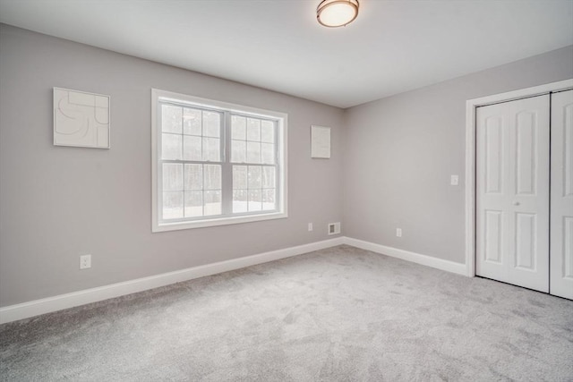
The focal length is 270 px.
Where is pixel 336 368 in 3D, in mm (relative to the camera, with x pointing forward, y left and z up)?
(1728, -322, -1149)

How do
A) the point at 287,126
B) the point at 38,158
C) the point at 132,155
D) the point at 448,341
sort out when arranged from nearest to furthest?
1. the point at 448,341
2. the point at 38,158
3. the point at 132,155
4. the point at 287,126

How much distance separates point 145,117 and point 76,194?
104 cm

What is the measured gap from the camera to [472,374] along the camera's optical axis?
1.67 meters

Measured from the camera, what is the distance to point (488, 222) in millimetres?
3303

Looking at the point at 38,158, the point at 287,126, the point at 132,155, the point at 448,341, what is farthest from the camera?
the point at 287,126

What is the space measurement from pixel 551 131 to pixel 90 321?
191 inches

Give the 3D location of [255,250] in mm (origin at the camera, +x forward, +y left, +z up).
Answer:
(3906, 453, -879)

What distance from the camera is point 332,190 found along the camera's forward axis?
16.1 feet

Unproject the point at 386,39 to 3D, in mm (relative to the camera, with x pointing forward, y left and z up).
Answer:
(2543, -953, 1444)

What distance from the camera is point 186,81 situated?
3254 mm

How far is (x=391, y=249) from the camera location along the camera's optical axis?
4273mm

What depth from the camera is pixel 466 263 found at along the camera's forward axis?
3398 millimetres

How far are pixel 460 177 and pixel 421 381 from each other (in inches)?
107

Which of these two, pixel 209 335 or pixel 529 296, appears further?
pixel 529 296

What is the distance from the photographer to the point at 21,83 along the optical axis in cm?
235

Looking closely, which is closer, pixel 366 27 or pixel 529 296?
pixel 366 27

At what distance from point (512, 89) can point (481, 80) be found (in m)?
0.36

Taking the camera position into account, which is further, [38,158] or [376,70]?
[376,70]

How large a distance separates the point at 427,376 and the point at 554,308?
1.86 meters

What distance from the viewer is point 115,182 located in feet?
9.16

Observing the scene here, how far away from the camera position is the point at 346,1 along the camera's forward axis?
6.25 feet

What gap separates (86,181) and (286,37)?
2.40m
